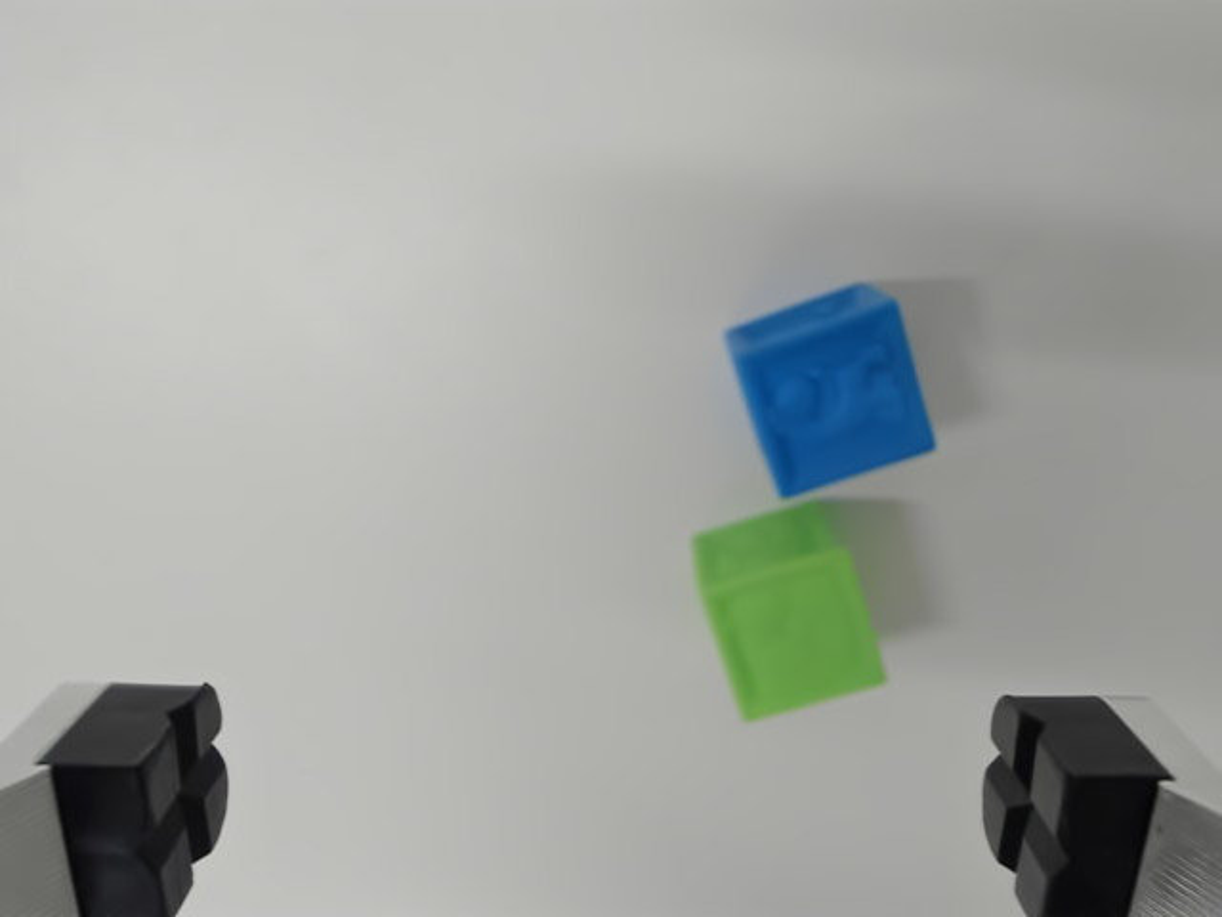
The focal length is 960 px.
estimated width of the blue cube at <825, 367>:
5.4 cm
